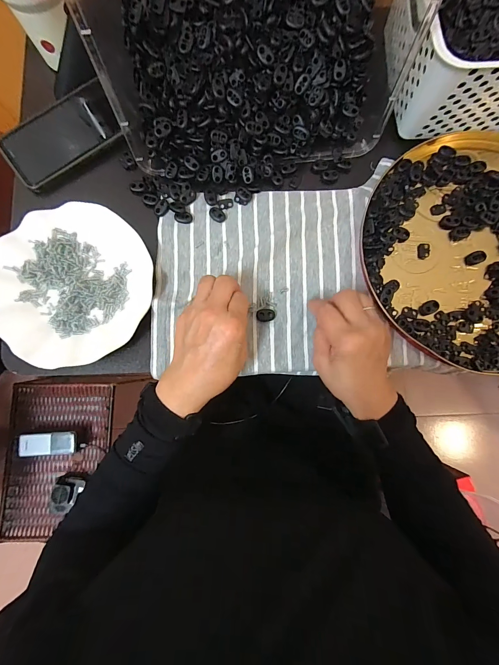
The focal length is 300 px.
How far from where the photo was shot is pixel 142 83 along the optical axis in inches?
13.09

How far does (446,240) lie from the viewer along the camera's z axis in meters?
0.370

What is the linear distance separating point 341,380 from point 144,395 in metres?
0.204

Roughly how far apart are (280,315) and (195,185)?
0.636 feet

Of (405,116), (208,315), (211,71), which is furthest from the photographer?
(405,116)

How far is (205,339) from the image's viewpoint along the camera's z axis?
28.9 centimetres

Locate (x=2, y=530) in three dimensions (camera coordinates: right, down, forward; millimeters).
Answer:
(-596, 478, 730)

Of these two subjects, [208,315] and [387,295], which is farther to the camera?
[387,295]

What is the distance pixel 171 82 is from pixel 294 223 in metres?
0.201

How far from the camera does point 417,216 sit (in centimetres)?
37.3

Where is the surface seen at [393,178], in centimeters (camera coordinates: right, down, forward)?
(17.7, -19.0, 37.2)

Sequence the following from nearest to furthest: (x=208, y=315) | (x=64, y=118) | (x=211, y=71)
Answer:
(x=208, y=315), (x=211, y=71), (x=64, y=118)

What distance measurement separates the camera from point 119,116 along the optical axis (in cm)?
31.0

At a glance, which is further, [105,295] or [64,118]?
[64,118]

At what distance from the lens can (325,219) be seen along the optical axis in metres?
0.378

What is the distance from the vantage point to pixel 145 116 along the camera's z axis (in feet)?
1.119

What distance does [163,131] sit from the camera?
344 millimetres

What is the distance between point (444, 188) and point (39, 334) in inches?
20.45

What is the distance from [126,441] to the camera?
1.021ft

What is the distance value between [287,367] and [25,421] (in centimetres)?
76.2

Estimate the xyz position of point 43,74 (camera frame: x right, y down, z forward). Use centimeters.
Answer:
(-28.0, -35.1, 41.1)

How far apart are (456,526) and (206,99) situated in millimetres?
513

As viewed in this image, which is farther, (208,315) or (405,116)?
(405,116)
